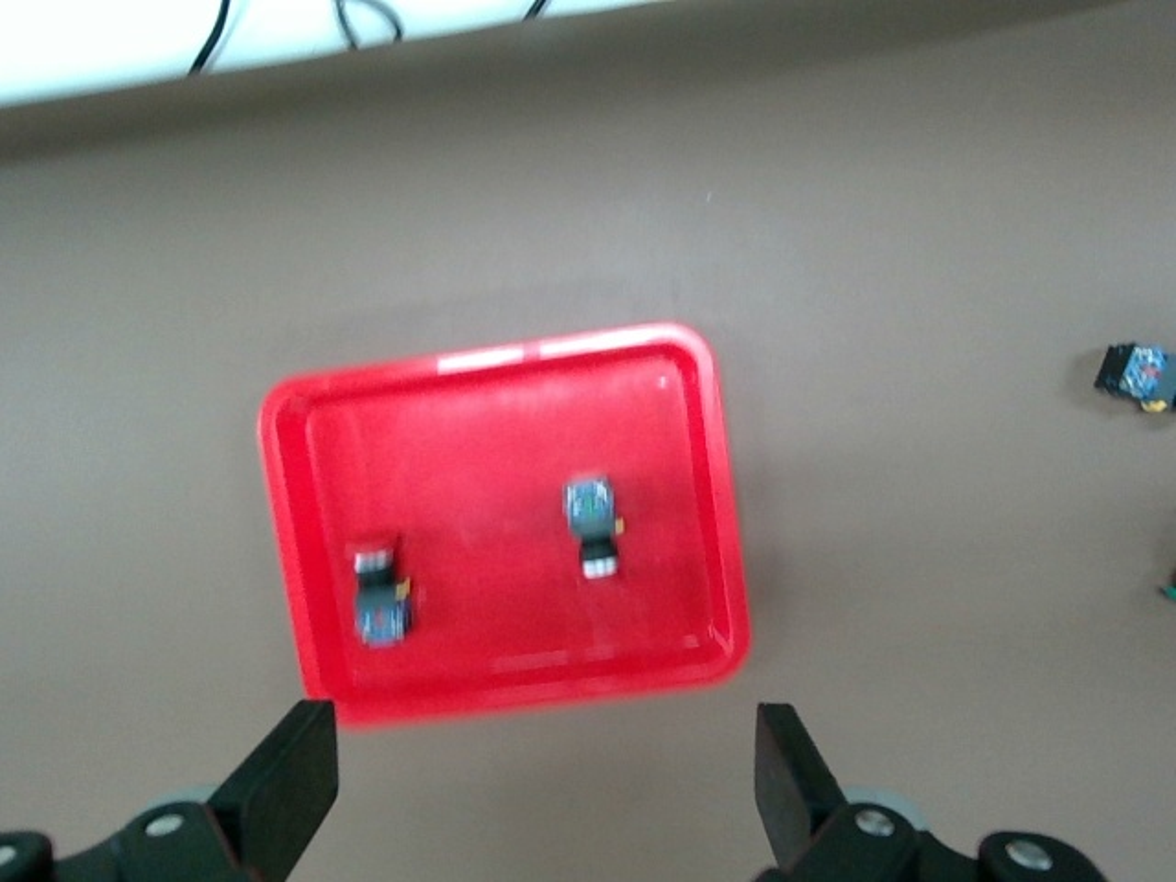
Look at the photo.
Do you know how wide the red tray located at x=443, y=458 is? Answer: Around 33.0 centimeters
